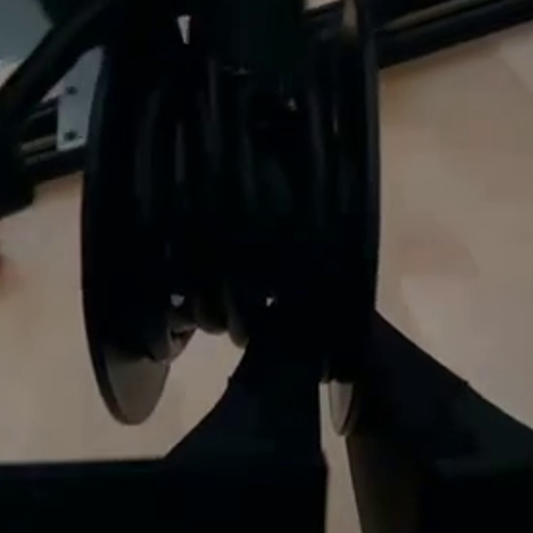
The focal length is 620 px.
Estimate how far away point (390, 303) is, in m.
0.33
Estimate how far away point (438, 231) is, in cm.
34.9
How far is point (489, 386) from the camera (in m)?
0.29
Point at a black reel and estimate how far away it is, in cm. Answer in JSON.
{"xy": [232, 194], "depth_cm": 9.5}
